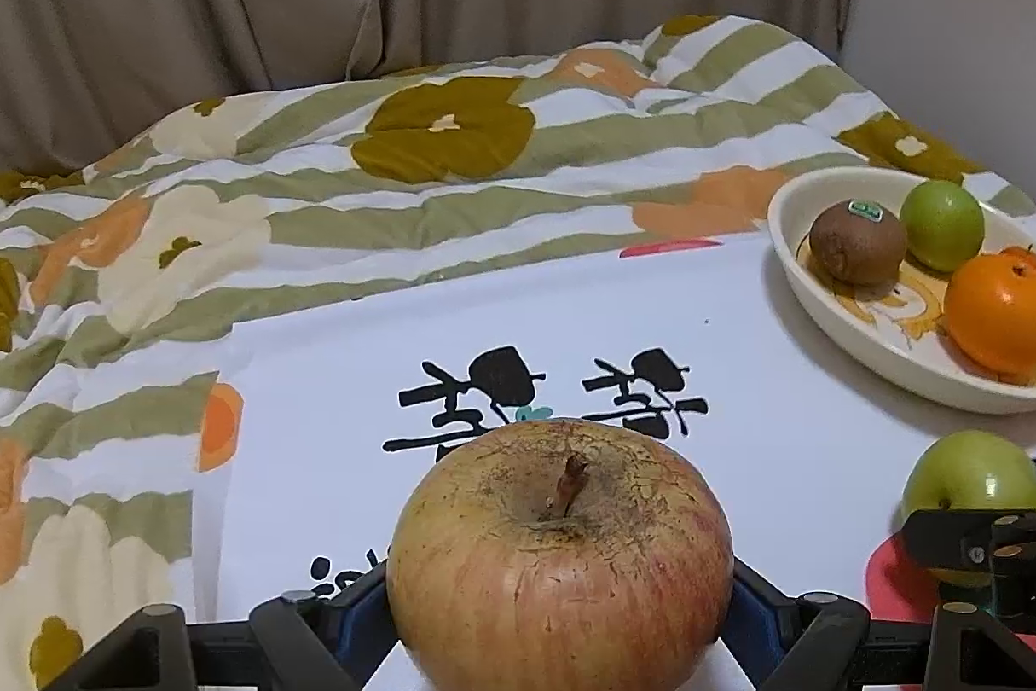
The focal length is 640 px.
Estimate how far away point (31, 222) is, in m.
0.742
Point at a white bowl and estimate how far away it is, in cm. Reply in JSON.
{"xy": [941, 368], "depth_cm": 21.7}
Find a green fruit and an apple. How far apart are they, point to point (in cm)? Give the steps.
Green fruit: pixel (946, 226), depth ~ 28.8 cm
Apple: pixel (558, 580), depth ~ 10.1 cm
Gap in the image plane ~ 24.9 cm
Depth gap = 28.8 - 10.1 = 18.7 cm
Straight-line distance = sqrt(gap in the image plane**2 + depth gap**2) = sqrt(24.9**2 + 18.7**2) = 31.1 cm
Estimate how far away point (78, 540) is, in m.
0.427
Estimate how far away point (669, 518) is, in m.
0.112
